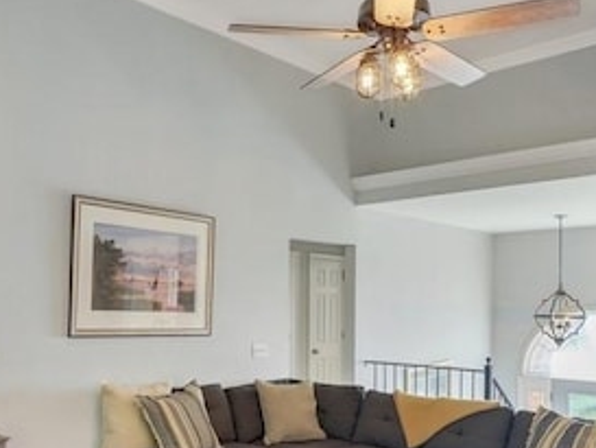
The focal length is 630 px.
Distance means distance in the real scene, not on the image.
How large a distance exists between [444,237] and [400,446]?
3.94 metres

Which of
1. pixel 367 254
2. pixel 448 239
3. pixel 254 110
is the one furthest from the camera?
pixel 448 239

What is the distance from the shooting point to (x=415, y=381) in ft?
22.9

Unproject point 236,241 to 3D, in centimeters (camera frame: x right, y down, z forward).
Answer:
(-51, 16, 519)

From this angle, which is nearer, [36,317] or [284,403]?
[36,317]

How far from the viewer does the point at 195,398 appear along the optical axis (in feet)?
13.8

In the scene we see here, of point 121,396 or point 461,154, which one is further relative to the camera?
point 461,154

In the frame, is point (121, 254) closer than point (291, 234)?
Yes

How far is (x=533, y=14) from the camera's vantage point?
111 inches

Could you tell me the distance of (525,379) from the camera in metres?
8.68

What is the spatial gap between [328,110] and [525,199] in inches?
79.3

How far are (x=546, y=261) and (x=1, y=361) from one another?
279 inches

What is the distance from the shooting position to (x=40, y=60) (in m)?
4.01

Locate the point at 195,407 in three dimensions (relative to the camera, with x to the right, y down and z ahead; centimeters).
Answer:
(-70, 124, 412)

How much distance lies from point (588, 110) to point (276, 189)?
2.61 meters

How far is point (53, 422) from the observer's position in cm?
375

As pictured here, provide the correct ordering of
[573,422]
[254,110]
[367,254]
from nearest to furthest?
[573,422] → [254,110] → [367,254]

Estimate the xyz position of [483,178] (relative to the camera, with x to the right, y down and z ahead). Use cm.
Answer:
(156, -36, 565)

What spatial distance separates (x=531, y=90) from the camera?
19.1ft

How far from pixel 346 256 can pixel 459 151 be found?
1.45 metres

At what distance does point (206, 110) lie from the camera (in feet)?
16.7

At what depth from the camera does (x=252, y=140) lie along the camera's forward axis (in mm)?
5443

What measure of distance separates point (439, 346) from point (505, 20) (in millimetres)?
5472
